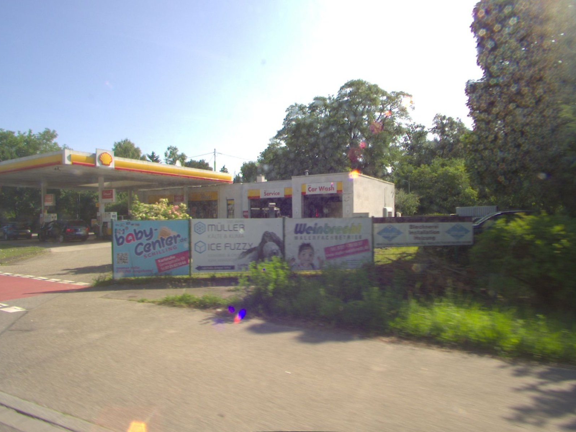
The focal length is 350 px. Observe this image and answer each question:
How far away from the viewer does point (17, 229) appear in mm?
30019

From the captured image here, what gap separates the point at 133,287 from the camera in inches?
326

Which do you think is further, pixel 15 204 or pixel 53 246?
pixel 15 204

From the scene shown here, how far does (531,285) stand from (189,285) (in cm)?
710

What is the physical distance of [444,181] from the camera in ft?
195

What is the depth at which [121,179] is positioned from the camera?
30655mm

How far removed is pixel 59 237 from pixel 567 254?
96.2ft

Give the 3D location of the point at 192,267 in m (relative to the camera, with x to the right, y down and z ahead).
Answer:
(-2.47, 1.29, 9.22)

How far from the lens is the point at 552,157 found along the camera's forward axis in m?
10.4

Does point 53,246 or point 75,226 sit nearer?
point 53,246

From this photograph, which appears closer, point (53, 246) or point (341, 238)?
point (341, 238)

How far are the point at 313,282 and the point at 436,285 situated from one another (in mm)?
2516

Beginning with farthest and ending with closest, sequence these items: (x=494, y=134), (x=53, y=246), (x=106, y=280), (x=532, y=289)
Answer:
(x=53, y=246) → (x=494, y=134) → (x=106, y=280) → (x=532, y=289)

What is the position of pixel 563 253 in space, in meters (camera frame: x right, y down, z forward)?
(4.11, 0.53, 5.17)

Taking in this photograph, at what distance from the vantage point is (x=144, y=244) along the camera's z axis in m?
9.21

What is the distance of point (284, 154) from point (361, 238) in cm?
5574

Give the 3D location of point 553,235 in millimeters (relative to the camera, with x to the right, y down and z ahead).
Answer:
(4070, 291, 5323)

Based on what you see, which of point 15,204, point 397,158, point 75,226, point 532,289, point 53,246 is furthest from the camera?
point 397,158

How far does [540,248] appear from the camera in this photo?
563 centimetres

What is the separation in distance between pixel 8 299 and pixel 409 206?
1876 inches

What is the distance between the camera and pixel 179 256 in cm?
930

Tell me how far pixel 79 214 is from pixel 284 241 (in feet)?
155

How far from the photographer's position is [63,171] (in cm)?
2543
